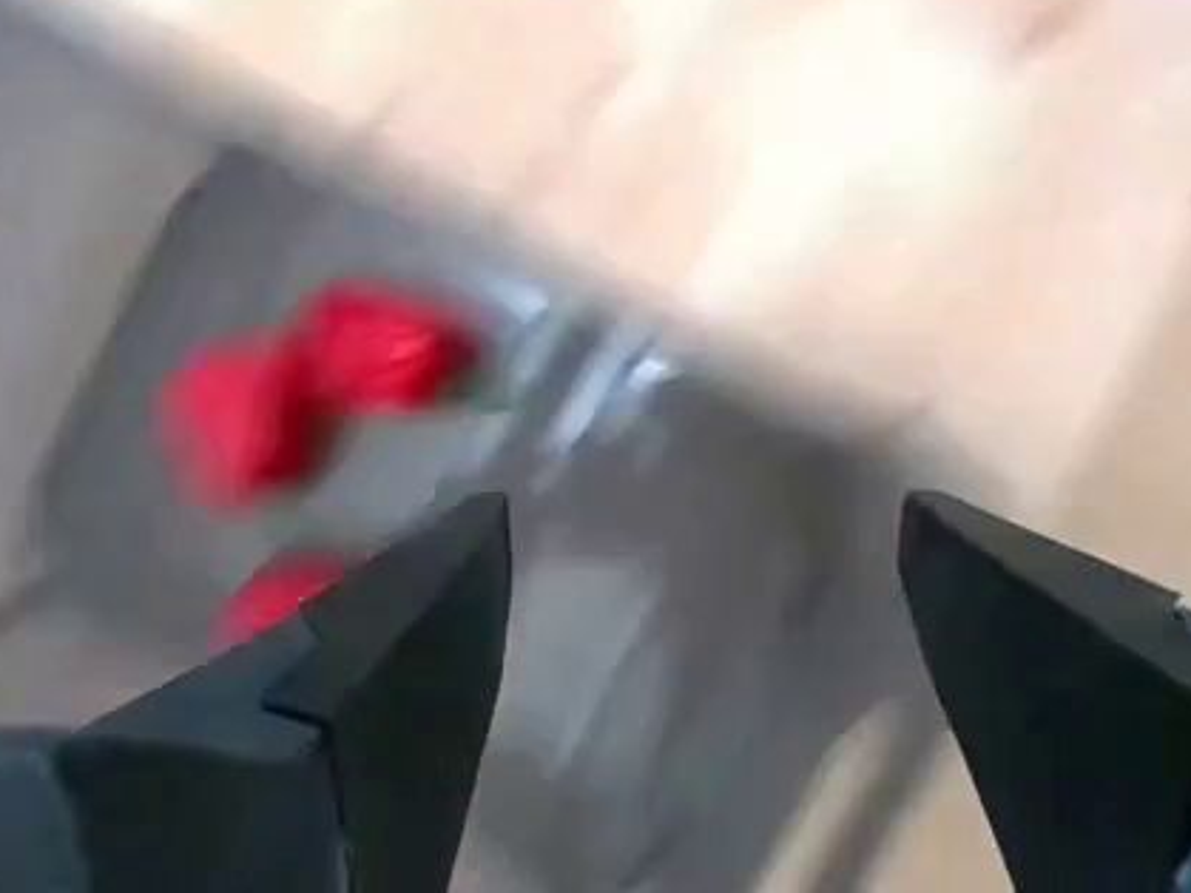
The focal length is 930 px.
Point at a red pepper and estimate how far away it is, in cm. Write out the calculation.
Position in the image: (385, 348)
Edge pixels: (299, 346), (476, 346)
Apparent span = 476 - 299 = 177 px
Physical span ≈ 3.4 cm
Distance = focal length × physical span / apparent span = 930 × 3.4 / 177 = 17.9 cm
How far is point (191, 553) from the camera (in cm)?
21.8
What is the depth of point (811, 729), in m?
0.21
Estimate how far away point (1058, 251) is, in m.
0.20
